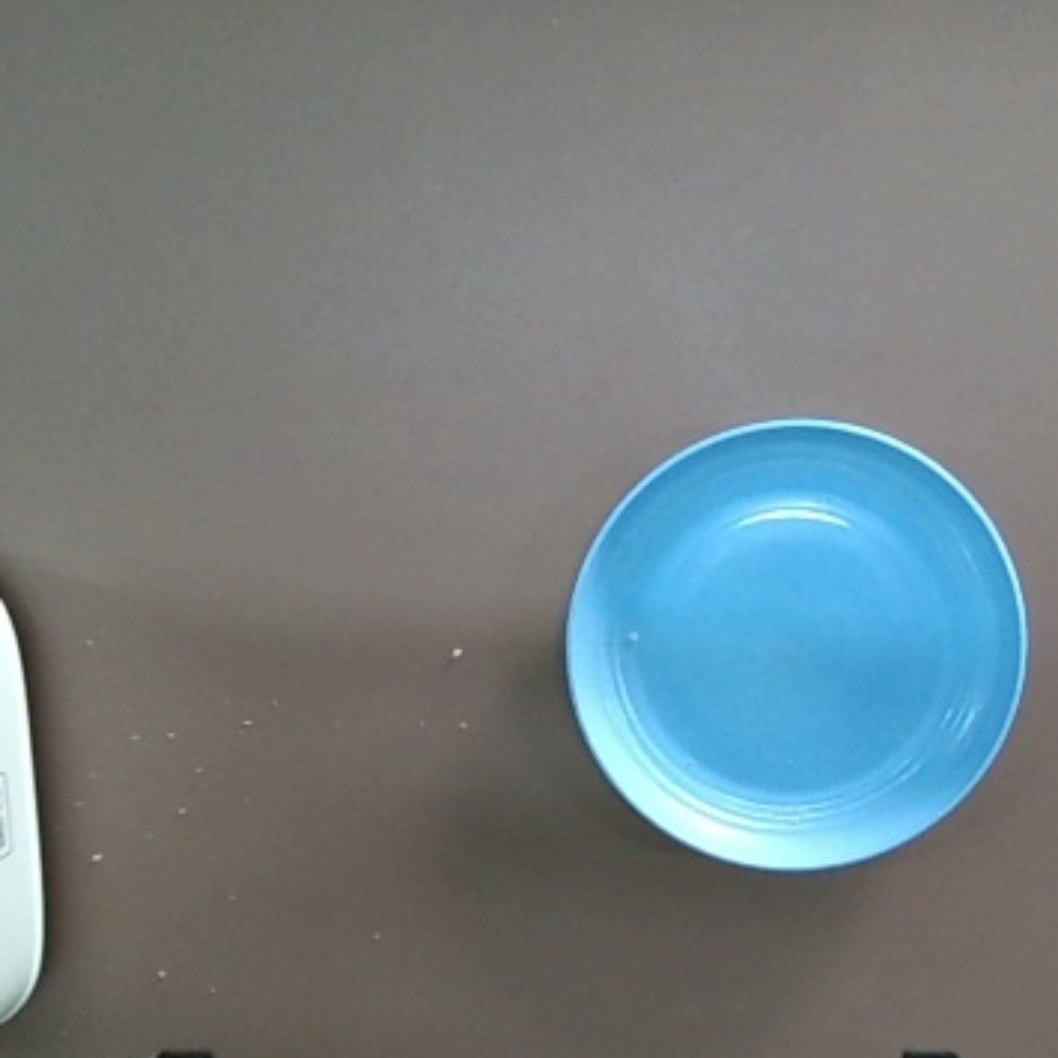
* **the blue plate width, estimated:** 7.8 inches.
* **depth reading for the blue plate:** 20.3 inches.
